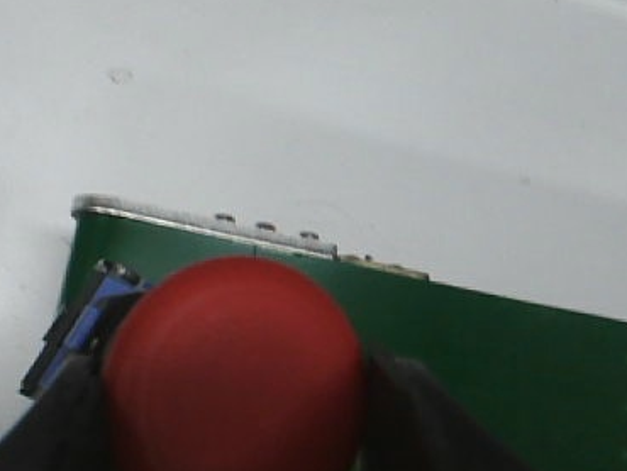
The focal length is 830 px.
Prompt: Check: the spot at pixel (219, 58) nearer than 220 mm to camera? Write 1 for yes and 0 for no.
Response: 0

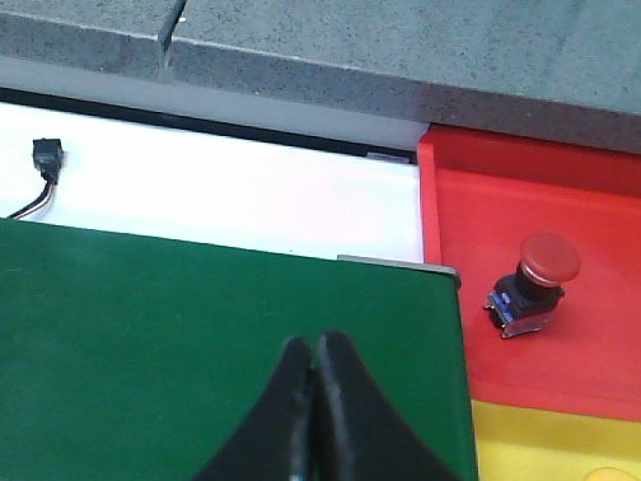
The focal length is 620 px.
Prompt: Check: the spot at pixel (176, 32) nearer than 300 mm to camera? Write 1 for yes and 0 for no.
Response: 0

